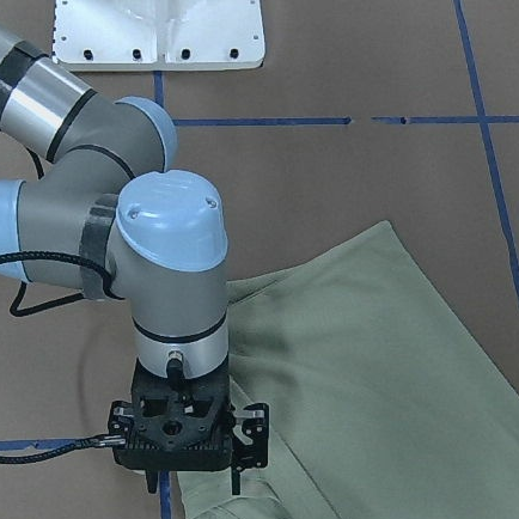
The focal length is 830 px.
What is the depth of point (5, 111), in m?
0.695
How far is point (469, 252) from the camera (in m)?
0.945
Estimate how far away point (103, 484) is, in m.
0.813
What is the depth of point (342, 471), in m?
0.818
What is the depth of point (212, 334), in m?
0.632
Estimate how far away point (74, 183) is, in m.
0.638
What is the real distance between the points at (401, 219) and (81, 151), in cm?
43.2
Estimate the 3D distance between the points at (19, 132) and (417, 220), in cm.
47.7
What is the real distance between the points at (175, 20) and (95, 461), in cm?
56.6
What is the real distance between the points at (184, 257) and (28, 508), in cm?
35.9
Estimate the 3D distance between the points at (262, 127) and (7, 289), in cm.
36.6
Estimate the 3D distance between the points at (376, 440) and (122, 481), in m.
0.258
